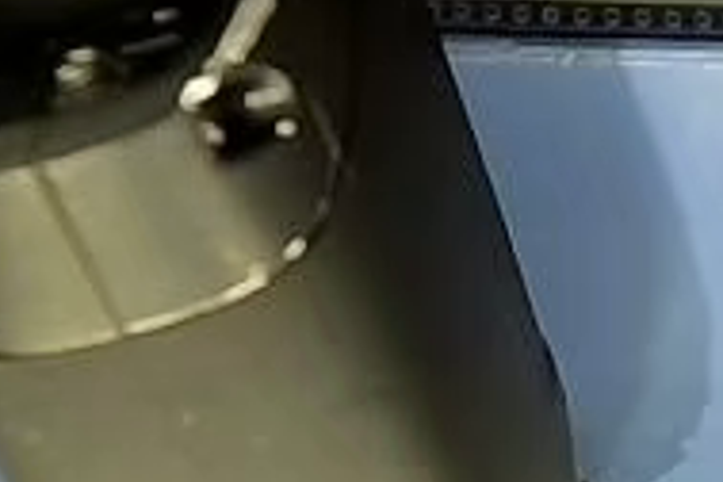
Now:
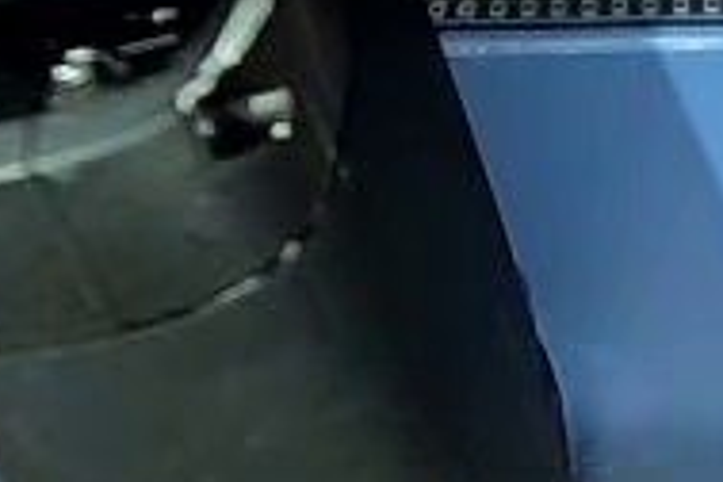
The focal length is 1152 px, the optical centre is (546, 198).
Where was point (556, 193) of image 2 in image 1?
moved
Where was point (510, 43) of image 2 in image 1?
moved
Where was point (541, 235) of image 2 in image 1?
moved
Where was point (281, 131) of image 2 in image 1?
on the gripper
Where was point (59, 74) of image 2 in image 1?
on the gripper
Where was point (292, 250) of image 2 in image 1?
on the gripper
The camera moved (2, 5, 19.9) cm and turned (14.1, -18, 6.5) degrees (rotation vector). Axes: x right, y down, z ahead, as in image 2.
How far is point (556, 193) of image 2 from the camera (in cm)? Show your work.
Same point in image 1: it moved, so can't triangulate
Estimated depth ≈ 7.9 cm
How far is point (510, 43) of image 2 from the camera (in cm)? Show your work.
Same point in image 1: it moved, so can't triangulate
Estimated depth ≈ 7.4 cm
